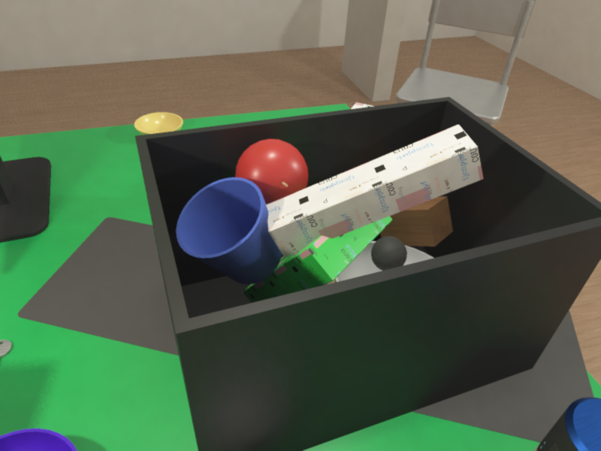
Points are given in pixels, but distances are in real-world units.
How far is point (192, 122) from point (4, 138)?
1.156ft

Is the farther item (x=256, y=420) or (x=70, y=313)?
(x=70, y=313)

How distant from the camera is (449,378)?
1.545 feet

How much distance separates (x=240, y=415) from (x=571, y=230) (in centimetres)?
30.9

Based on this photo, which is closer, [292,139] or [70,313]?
[292,139]

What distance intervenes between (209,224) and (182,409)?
19.3 cm

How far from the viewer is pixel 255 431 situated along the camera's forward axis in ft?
1.293

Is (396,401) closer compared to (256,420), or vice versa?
(256,420)

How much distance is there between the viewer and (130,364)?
0.517m

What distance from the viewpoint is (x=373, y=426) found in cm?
47.4

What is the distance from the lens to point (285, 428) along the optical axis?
41.1cm

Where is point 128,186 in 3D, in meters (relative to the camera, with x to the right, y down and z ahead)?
(-0.290, -0.066, 0.781)

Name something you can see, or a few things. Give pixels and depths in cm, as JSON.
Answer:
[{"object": "box", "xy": [375, 190], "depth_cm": 40.7}, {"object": "block", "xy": [421, 223], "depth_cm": 55.2}, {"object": "cup", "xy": [226, 226], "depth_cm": 49.3}, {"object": "bowl", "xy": [158, 123], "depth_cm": 93.8}]

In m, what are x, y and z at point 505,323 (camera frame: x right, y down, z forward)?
(0.195, 0.093, 0.440)

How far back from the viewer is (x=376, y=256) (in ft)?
1.798

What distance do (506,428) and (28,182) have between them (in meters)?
0.767

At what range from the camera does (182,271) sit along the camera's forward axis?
592mm

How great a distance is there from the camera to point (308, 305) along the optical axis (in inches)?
12.36
